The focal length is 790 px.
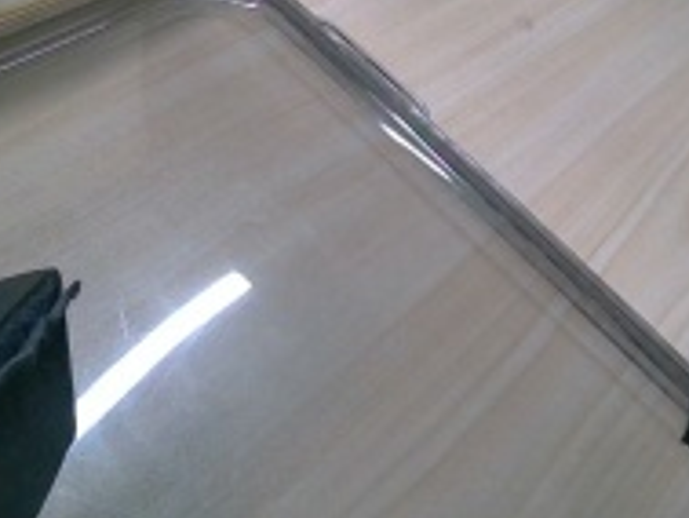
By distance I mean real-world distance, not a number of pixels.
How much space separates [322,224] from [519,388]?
5.8 cm

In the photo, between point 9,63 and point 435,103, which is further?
point 435,103

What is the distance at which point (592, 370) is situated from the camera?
0.19 meters

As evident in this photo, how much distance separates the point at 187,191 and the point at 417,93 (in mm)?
77

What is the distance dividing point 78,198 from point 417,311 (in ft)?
0.26

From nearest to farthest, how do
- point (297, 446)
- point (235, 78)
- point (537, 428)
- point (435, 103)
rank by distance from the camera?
point (297, 446), point (537, 428), point (235, 78), point (435, 103)

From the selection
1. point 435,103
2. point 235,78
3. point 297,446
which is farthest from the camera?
point 435,103

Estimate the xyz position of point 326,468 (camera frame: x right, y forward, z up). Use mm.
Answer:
(-4, 155, -41)

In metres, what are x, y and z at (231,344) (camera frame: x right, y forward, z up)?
(-0.023, 0.162, -0.018)

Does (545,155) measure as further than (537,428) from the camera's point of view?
Yes

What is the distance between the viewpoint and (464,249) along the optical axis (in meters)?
0.20

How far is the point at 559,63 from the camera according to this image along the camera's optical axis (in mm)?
248

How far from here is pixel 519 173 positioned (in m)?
0.22

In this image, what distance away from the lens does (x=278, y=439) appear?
0.509 ft

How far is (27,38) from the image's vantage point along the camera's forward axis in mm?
183

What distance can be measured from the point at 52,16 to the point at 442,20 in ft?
0.37

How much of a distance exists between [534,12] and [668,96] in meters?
0.05

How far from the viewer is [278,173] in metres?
0.19

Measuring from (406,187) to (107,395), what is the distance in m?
0.09

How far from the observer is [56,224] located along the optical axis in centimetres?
16.3

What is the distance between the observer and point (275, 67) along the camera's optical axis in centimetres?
20.7

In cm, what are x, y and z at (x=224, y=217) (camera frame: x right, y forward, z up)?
(-2.7, 17.8, 0.9)
